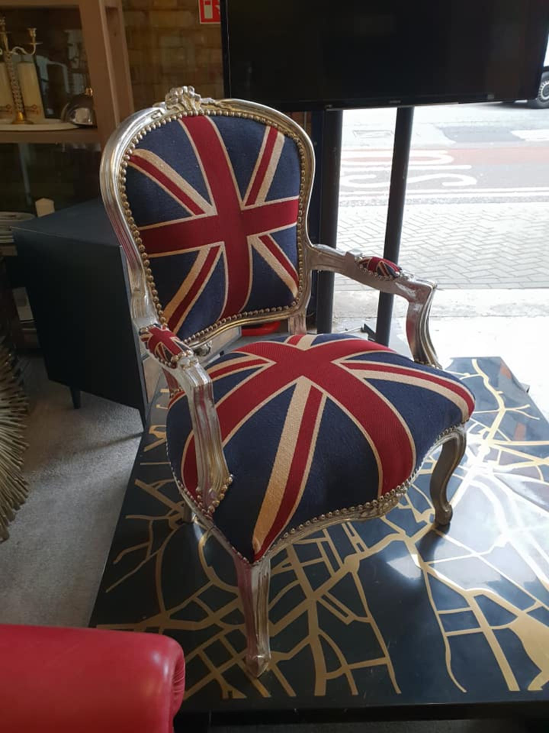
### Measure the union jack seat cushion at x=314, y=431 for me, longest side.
Around 0.51 meters, longest side.

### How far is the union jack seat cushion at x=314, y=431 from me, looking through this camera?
It's 1.34 meters away.

